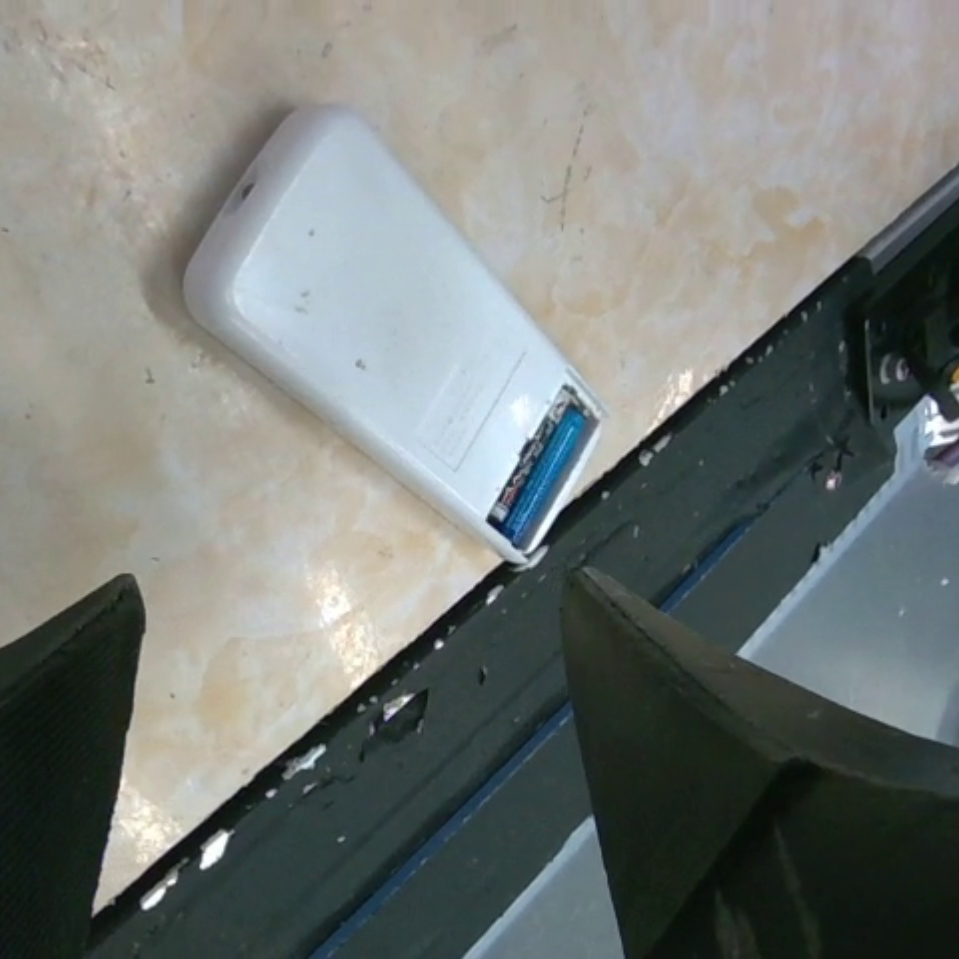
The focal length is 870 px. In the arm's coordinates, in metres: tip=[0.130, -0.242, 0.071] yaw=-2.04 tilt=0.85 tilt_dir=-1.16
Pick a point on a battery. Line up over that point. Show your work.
Battery: pixel (546, 470)
Going straight down, the gripper lands at: (199, 509)
Error right in the image ≈ 0.102 m
Error up in the image ≈ -0.002 m
Image right, in the arm's axes = (cos(yaw), sin(yaw)) = (cos(-2.04), sin(-2.04)) = (-0.452, -0.892)
Image up, in the arm's axes = (-sin(yaw), cos(yaw)) = (0.892, -0.452)
Move = error right × image right + error up × image up = 0.102 × (-0.452, -0.892) + (-0.002) × (0.892, -0.452) = (-0.048, -0.090) m
Goal = tip + move = (0.130, -0.242) + (-0.048, -0.090) = (0.082, -0.332) m
Length of the move = √((-0.048)² + (-0.090)²) = 0.102 m
Lined up before the move (within 0.02 m)? 0.102 ≥ 0.02, so no
